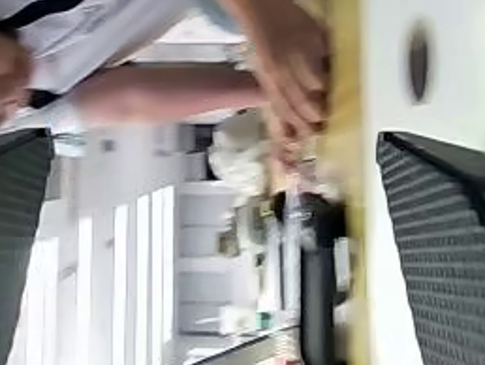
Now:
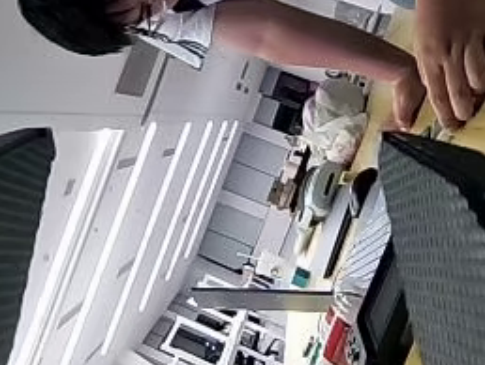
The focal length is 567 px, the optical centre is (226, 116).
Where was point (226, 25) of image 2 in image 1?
[89, 106]
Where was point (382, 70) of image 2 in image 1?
[254, 97]
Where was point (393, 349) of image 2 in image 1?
out of view
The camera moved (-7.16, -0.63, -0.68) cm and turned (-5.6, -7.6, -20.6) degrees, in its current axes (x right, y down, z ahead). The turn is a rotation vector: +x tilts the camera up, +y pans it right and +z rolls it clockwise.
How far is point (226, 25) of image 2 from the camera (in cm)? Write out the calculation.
Match in image 1: (89, 106)
Lens distortion: small
Corrected for the turn = (89, 106) rotated by (5.6, 7.6, 20.6) degrees = (186, 18)
Shift in x = 186 − 226 = -40 px
Pixels from centre = 186 − 226 = -40 px
Depth = (focal length × move right − pixels from centre × move ahead) / shift = (567 × (-7.16) − (-40) × (-0.68)) / (-40) = (-4059.72 − 27.2) / (-40) = -4086.92 / (-40) = 102.2 cm
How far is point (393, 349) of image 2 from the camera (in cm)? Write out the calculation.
Match in image 1: out of view, so can't triangulate
Estimated depth ≈ 54.3 cm
